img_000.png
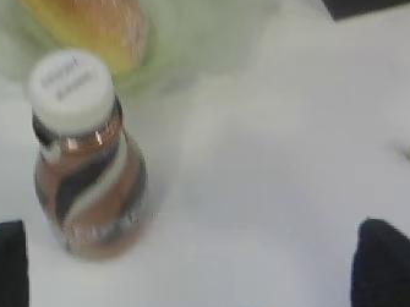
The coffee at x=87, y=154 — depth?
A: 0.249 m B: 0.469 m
A

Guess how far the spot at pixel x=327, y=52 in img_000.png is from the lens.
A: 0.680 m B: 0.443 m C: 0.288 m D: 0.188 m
B

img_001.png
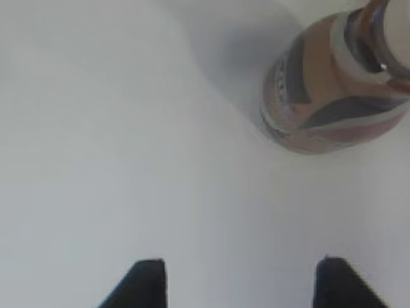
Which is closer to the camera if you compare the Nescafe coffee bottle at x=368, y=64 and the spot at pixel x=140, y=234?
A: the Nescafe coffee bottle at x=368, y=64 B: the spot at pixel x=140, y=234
A

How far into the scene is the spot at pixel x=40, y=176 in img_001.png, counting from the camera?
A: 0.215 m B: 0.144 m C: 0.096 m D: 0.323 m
D

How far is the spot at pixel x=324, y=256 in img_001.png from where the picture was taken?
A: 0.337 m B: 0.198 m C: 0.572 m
A

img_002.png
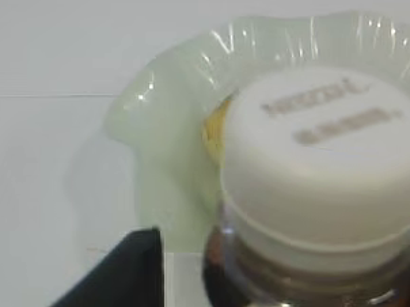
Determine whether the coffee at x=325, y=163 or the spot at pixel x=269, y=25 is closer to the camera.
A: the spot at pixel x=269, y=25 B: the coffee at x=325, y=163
B

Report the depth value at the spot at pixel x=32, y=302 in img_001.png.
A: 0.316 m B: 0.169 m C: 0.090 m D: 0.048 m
A

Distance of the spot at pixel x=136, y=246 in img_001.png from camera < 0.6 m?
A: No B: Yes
B

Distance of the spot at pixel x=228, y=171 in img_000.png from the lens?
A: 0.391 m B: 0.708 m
A

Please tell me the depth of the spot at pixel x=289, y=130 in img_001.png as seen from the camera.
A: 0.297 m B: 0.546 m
A

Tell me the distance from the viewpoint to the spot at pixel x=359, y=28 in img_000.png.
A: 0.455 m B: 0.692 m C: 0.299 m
A

